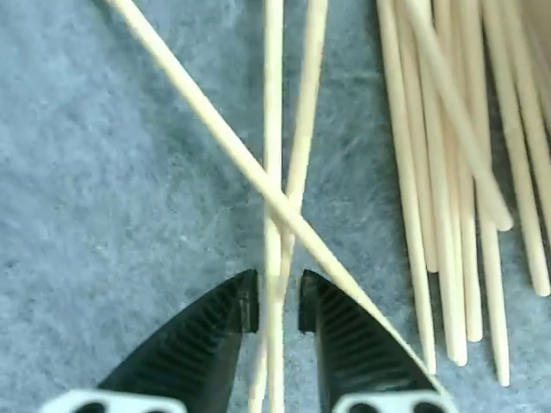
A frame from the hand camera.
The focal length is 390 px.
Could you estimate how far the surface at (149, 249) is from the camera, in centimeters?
Around 14.2cm.
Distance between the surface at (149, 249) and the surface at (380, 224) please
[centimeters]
About 8.7cm.
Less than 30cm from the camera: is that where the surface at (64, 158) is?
Yep
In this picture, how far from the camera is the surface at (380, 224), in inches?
Looks like 5.8in.
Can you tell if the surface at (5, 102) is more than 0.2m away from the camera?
Nope
